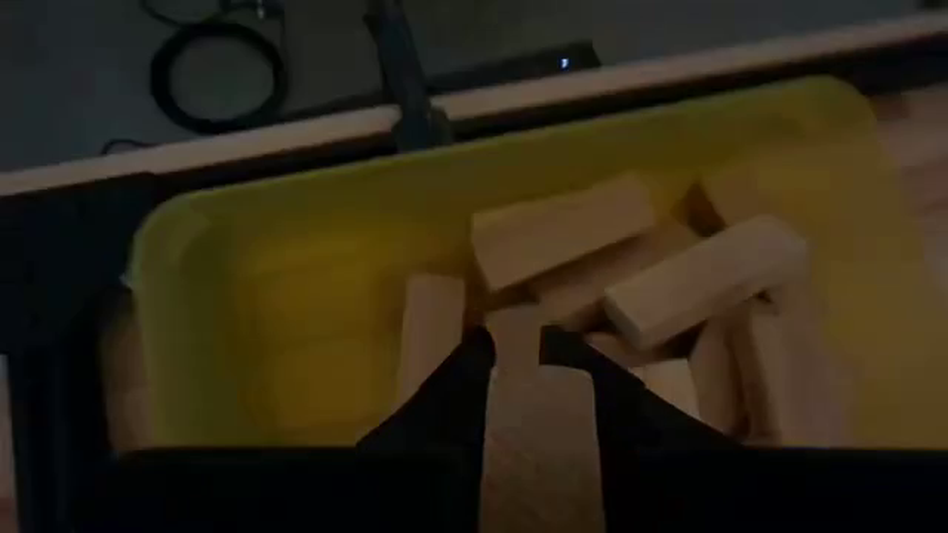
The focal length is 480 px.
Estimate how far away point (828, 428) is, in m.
0.16
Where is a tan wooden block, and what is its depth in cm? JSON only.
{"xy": [528, 242], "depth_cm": 18.8}
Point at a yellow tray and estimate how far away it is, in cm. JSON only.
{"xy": [274, 264], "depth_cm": 20.3}
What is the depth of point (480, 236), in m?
0.19
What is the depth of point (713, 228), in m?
0.21
